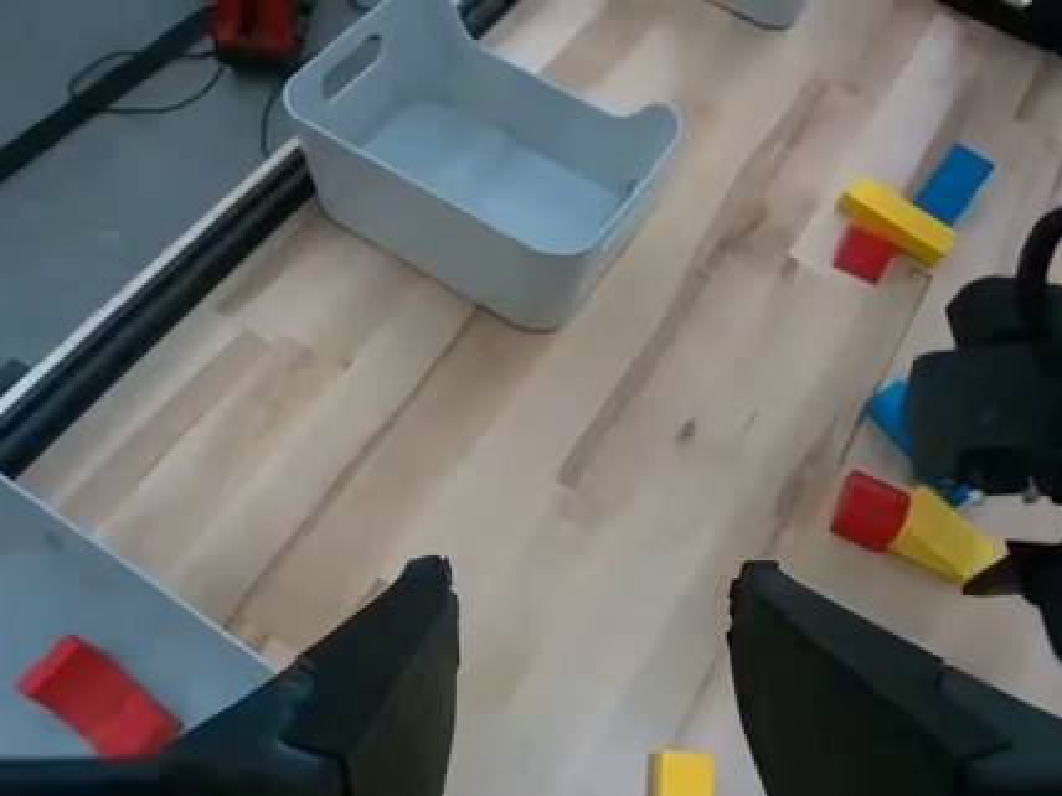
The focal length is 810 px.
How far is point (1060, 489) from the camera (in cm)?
30.9
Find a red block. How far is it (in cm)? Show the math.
Position in the image: (872, 504)
Edge pixels: (838, 499), (900, 525)
Size in pixels = sqrt((900 - 838)**2 + (525 - 499)**2) = 67 px
Actual size ~ 3.4 cm
Depth = focal length * actual size / size in pixels = 810 * 3.4 / 67 = 41.1 cm
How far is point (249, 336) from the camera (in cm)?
45.7
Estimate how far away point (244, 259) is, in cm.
48.0
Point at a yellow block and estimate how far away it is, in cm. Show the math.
Position in the image: (872, 202)
Edge pixels: (848, 189), (947, 251)
Size in pixels = sqrt((947 - 848)**2 + (251 - 189)**2) = 117 px
Actual size ~ 7.4 cm
Depth = focal length * actual size / size in pixels = 810 * 7.4 / 117 = 51.2 cm
